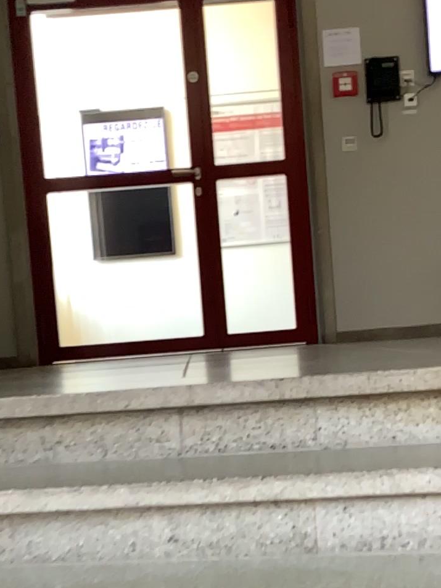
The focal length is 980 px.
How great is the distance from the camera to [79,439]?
7.34 ft

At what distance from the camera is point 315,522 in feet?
6.12

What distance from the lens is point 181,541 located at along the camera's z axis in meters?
1.85

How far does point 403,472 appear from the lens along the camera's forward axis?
1.84 meters

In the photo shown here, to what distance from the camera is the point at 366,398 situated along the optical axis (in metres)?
2.17

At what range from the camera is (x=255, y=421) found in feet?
7.20
